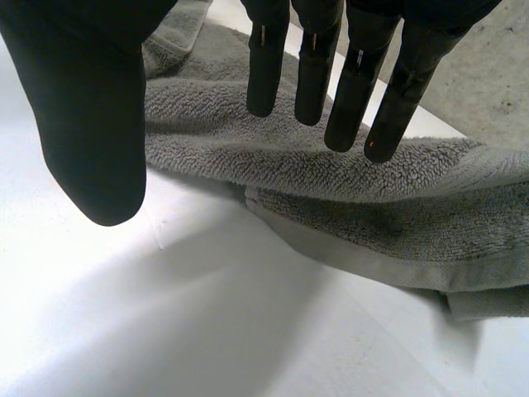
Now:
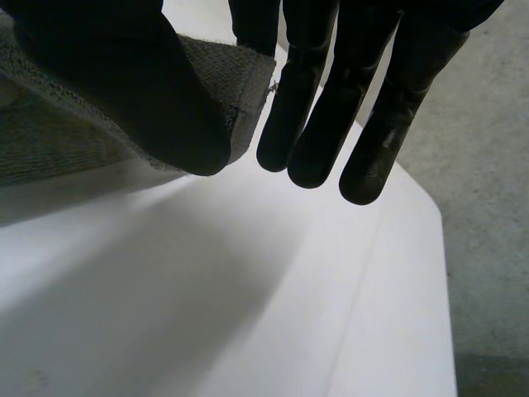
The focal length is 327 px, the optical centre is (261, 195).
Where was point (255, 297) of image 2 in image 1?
out of view
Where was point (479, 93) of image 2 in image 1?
out of view
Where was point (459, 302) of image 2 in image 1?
out of view
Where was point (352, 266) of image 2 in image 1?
out of view
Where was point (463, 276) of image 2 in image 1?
out of view
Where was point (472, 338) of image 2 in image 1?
out of view
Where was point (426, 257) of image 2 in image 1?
out of view
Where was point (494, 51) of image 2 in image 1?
out of view
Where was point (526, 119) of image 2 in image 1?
out of view
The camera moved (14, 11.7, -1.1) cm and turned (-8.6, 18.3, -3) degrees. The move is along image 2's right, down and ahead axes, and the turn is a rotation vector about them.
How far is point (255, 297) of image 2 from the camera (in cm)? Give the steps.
Same point in image 1: out of view, so can't triangulate
Depth by eye ≈ 21.9 cm
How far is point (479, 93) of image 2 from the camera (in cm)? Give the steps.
Same point in image 1: out of view, so can't triangulate
Depth by eye ≈ 56.8 cm
